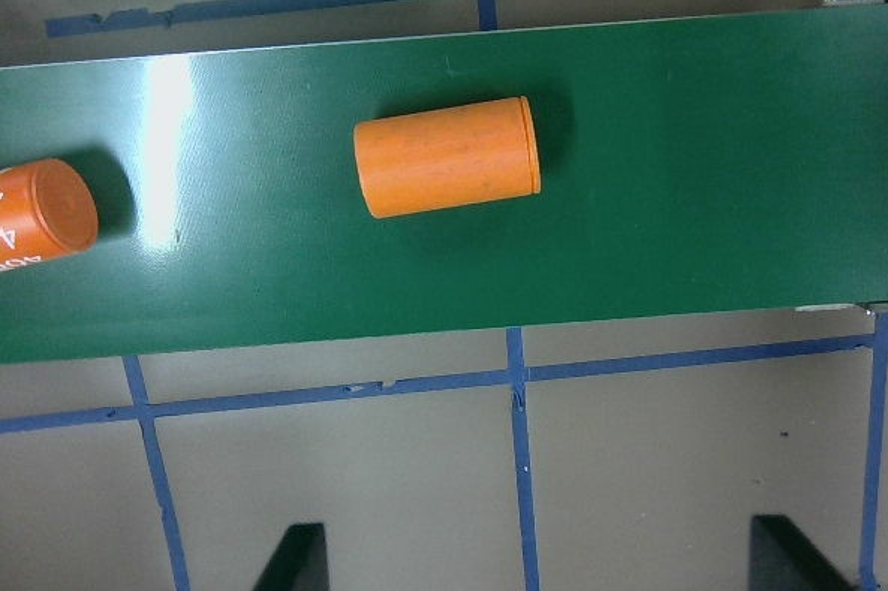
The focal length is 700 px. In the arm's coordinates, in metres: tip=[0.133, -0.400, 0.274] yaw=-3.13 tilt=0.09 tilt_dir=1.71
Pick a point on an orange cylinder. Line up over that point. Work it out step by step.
Orange cylinder: at (470, 153)
Going straight down, the gripper lands at: (500, 315)
Offset right in the picture ≈ -0.013 m
Offset up in the picture ≈ 0.084 m
Picture right, in the arm's axes = (cos(yaw), sin(yaw)) = (cos(-3.13), sin(-3.13)) = (-1.000, -0.012)
Picture up, in the arm's axes = (-sin(yaw), cos(yaw)) = (0.012, -1.000)
Move = offset right × picture right + offset up × picture up = -0.013 × (-1.000, -0.012) + 0.084 × (0.012, -1.000) = (0.014, -0.084) m
Goal = tip + move = (0.133, -0.400) + (0.014, -0.084) = (0.147, -0.484) m
Distance to move = √(0.014² + (-0.084)²) = 0.085 m
Already lined up (within 0.02 m)? 0.085 ≥ 0.02, so no
